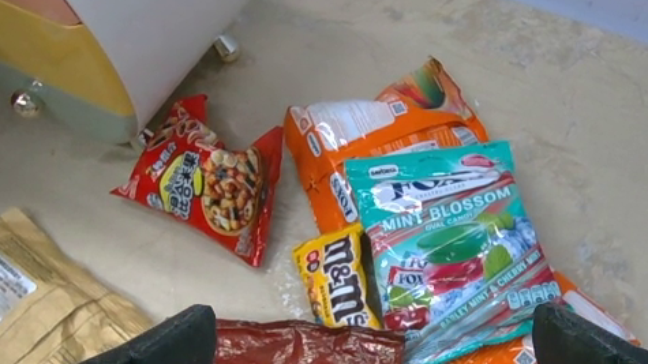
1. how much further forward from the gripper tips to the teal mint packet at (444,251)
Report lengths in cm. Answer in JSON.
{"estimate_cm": 16.5}
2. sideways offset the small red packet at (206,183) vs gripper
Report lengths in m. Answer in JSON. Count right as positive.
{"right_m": -0.128}
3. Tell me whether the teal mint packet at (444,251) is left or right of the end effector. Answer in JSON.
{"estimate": "right"}
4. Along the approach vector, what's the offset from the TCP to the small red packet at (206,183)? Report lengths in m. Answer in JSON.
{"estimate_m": 0.217}
